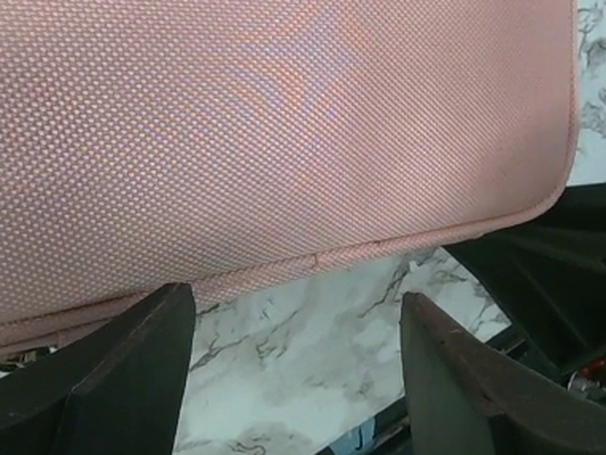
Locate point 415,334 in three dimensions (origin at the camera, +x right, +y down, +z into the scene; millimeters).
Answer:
(23, 22, 126)

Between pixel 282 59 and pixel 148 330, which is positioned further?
pixel 282 59

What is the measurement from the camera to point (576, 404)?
0.260ft

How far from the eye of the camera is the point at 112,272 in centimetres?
14.6

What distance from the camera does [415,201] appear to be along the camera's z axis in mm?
195

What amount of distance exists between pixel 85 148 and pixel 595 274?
0.583ft

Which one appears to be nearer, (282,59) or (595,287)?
(282,59)

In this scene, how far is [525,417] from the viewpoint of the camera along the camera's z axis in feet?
0.24

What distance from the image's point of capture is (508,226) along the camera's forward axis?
22.3cm

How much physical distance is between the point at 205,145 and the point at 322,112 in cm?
3.5

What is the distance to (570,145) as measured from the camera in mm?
234

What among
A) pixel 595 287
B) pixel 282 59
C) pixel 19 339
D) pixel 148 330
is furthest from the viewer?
pixel 595 287

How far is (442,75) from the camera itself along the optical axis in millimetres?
192

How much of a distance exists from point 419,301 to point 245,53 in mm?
73

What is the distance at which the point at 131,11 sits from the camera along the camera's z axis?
0.14 meters

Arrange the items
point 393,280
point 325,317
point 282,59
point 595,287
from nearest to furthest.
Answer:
point 282,59 < point 595,287 < point 325,317 < point 393,280

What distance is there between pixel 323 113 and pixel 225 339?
0.471 feet

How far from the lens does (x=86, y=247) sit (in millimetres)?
142

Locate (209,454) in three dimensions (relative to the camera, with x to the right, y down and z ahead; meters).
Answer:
(-0.043, 0.104, 0.285)

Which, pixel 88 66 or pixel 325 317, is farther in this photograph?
pixel 325 317

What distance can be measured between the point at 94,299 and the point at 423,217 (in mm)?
104

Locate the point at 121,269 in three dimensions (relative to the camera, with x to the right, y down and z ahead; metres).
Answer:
(-0.043, 0.010, 0.147)
